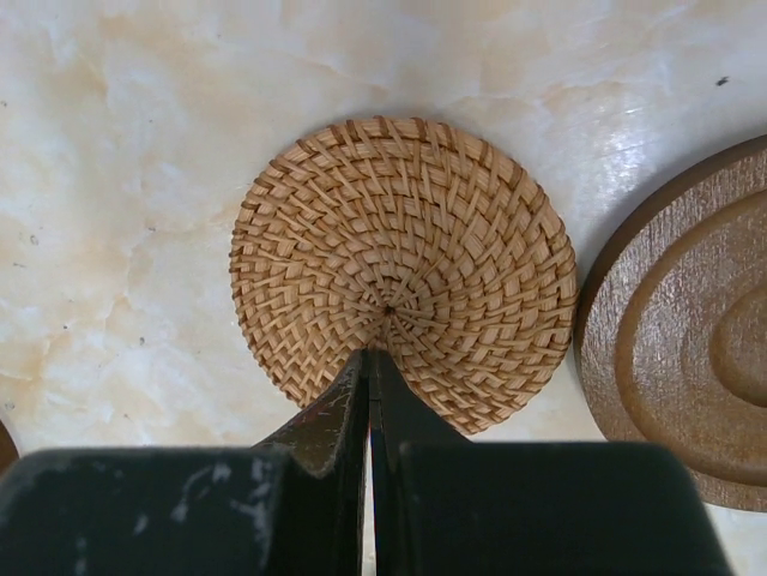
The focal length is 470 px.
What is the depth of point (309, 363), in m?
0.15
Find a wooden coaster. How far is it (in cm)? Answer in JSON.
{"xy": [672, 327], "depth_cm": 12.8}
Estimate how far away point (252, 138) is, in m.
0.14
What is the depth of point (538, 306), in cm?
13.0
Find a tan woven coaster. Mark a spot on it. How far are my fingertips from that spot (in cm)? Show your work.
Where the fingertips would meet: pixel (371, 355), depth ≈ 14.9 cm
Tan woven coaster: pixel (396, 234), depth ≈ 13.0 cm
Ahead = object depth - fingertip depth = 13.0 - 14.9 = -1.9 cm
Right of the fingertips ≈ 0.7 cm
Down from the fingertips ≈ -3.6 cm
Straight-line distance = sqrt(ahead^2 + right^2 + down^2) = sqrt((-1.9)^2 + 0.7^2 + (-3.6)^2) = 4.1 cm
